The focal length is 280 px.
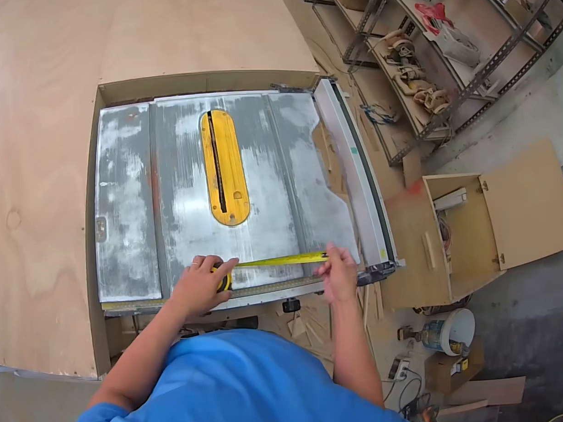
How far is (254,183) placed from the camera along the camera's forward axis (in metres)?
0.721

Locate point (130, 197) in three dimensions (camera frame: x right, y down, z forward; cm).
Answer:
(-36.8, -3.1, 62.1)

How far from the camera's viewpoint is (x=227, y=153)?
2.386 feet

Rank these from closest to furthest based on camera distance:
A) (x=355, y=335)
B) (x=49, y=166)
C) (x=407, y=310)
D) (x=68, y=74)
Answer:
(x=355, y=335), (x=49, y=166), (x=68, y=74), (x=407, y=310)

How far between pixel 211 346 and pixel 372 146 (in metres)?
1.923

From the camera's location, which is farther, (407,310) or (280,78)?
(407,310)

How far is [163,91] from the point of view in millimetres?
809

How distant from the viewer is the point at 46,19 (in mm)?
749

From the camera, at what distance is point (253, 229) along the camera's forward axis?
0.681 metres

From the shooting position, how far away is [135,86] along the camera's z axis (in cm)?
75.2

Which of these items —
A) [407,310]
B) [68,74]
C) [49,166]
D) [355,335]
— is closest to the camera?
[355,335]

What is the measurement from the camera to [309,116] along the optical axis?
2.764 ft

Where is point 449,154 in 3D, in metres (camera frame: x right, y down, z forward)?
(1.258, -0.375, 1.767)

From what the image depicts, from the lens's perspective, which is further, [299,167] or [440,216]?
[440,216]

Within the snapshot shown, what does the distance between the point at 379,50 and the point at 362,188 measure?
155.6 cm

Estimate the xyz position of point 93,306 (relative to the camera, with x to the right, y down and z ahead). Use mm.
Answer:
(-426, 235, 525)

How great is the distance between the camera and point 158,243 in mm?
617

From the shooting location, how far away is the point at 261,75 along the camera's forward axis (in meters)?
0.878

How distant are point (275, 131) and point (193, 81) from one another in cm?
33.2

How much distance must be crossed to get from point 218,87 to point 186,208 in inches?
18.52

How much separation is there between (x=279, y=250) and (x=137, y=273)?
345 millimetres

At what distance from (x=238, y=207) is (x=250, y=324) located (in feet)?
2.957

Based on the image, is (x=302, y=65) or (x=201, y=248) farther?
(x=302, y=65)
